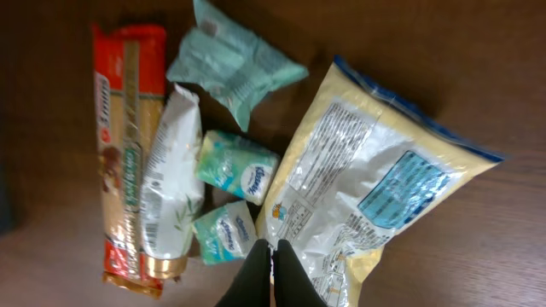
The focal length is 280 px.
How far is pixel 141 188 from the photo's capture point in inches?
11.84

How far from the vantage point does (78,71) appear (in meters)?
0.353

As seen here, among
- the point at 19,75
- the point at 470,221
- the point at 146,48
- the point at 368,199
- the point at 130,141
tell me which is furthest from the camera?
the point at 19,75

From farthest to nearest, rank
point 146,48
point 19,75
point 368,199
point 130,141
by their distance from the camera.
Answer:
point 19,75, point 130,141, point 146,48, point 368,199

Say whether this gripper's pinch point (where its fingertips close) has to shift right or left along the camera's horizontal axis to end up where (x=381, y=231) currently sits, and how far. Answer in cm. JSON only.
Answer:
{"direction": "right", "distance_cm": 8.3}

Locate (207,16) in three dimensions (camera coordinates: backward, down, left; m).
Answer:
(-0.251, -0.124, 0.057)

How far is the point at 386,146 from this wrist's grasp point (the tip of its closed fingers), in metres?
0.137

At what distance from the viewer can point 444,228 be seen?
0.238 meters

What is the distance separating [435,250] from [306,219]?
0.121 m

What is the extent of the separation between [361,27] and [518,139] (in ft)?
0.491

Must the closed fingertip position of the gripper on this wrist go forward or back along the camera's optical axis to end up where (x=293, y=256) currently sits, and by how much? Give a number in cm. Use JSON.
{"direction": "back", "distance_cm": 1.7}

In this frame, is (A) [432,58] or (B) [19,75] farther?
(B) [19,75]

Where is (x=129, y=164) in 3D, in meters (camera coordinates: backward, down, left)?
(-0.301, 0.013, 0.154)

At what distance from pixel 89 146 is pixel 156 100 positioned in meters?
0.154

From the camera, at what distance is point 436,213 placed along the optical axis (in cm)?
23.8

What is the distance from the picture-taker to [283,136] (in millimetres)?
273

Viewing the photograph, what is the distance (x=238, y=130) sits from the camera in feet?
0.952

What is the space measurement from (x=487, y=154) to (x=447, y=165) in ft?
0.084

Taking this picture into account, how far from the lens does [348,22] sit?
0.236 m

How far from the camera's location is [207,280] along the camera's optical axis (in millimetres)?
340

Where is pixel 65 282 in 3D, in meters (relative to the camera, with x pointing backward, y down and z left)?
(-0.445, 0.211, 0.333)

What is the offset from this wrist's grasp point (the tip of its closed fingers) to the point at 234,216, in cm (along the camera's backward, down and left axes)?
(-17.5, 2.7, 3.5)

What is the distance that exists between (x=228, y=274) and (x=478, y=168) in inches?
10.75

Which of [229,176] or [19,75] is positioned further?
[19,75]

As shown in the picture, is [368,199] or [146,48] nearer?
[368,199]

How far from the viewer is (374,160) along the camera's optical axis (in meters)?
0.205

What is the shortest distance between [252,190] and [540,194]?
0.755 ft
